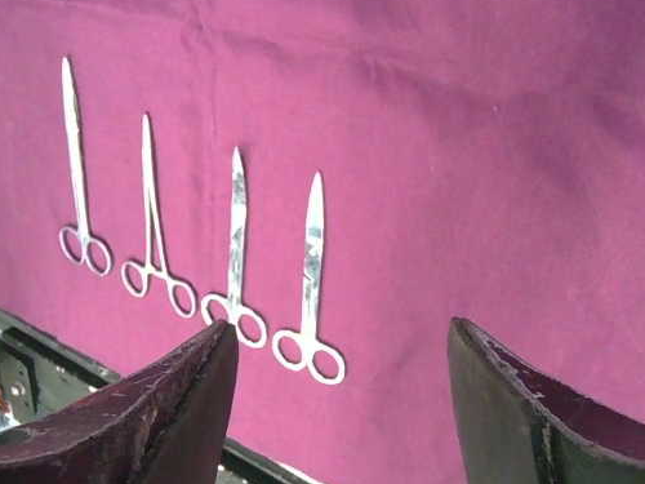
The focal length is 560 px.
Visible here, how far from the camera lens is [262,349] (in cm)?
37.3

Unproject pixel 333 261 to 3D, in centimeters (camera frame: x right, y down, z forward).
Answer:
(0.7, 1.1, 31.6)

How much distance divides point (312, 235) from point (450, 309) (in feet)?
0.28

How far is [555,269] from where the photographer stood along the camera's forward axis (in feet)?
0.82

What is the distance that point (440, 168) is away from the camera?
26.2 cm

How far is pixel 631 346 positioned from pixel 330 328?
6.43 inches

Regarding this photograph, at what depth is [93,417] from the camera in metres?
0.08

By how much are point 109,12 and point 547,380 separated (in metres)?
0.33

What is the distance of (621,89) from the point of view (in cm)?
21.0

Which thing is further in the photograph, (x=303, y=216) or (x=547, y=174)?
(x=303, y=216)

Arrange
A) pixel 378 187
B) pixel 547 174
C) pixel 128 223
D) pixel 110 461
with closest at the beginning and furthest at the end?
1. pixel 110 461
2. pixel 547 174
3. pixel 378 187
4. pixel 128 223

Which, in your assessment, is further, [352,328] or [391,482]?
[391,482]

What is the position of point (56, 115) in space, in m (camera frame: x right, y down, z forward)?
(-0.184, -0.087, 0.397)

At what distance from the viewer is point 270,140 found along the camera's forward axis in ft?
1.01

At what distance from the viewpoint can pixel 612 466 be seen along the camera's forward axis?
5.6 centimetres

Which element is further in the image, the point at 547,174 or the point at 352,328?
the point at 352,328

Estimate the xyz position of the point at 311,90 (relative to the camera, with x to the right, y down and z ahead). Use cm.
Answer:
(-0.5, -7.6, 28.3)

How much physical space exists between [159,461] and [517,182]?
203 mm

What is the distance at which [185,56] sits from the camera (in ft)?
1.05

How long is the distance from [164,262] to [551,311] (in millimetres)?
256

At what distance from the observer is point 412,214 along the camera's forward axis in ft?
0.91

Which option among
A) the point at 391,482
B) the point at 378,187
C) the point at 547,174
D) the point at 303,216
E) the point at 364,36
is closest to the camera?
the point at 547,174

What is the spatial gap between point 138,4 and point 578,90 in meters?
0.24
